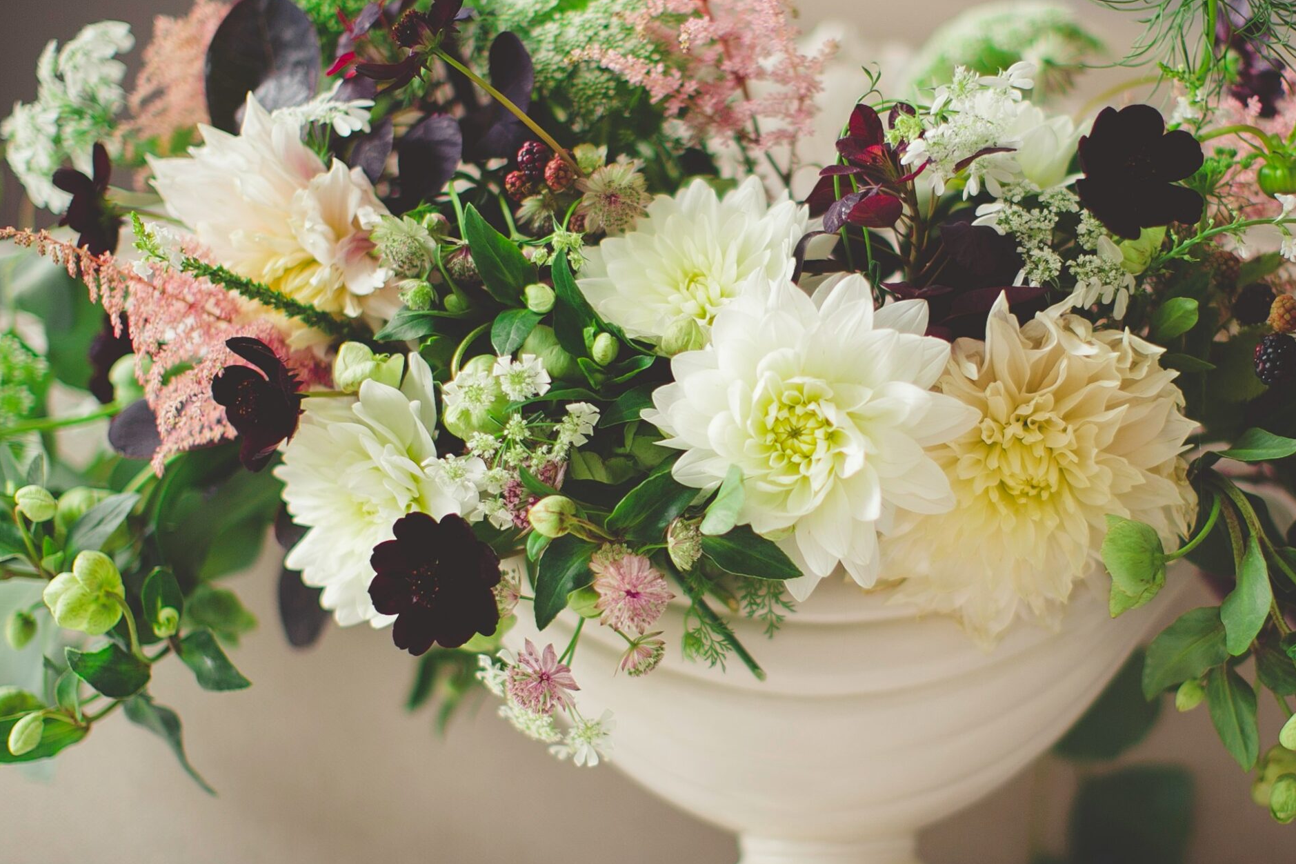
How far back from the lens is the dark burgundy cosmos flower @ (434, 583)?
The dark burgundy cosmos flower @ (434, 583) sits 40.2 centimetres from the camera.

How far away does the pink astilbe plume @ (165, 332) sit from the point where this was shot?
The depth of the pink astilbe plume @ (165, 332) is 44.1 centimetres.

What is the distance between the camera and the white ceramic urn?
The white ceramic urn has a depth from the camera of 47.8 centimetres.

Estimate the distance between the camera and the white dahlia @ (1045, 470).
Seen from the camera, the white dahlia @ (1045, 470) lies at a depth of 41.8 centimetres.

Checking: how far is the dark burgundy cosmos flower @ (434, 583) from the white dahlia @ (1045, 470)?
A string stretched from the dark burgundy cosmos flower @ (434, 583) to the white dahlia @ (1045, 470) would measure 19.3 centimetres.

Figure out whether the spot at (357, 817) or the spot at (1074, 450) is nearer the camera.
Looking at the spot at (1074, 450) and the spot at (357, 817), what sits nearer the lens is the spot at (1074, 450).

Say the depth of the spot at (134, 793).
The spot at (134, 793) lies at roughly 67.8 centimetres from the camera.

